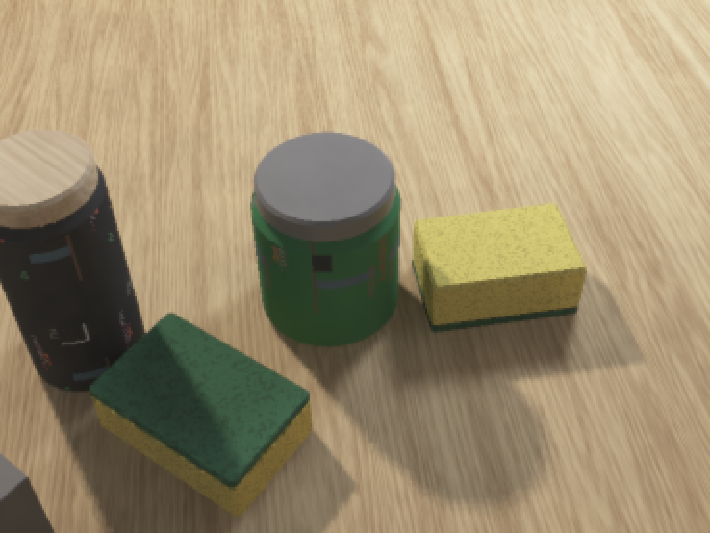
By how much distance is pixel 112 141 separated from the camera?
705 millimetres

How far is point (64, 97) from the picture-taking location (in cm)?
74.5

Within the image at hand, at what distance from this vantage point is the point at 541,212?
58.6 centimetres

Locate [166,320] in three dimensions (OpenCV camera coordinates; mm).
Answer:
(-108, 31, 537)

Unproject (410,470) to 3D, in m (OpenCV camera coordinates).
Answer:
(0.030, 0.109, 0.510)

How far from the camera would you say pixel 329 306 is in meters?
0.533

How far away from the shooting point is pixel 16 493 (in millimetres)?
423

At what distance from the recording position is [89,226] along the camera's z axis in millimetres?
464

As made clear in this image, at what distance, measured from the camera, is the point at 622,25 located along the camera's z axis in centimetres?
80.2

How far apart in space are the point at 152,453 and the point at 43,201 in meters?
0.152

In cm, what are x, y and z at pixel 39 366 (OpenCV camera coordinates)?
(-18.1, 5.7, 53.4)

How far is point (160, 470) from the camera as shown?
51.1 centimetres

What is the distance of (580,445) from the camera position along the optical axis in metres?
0.520
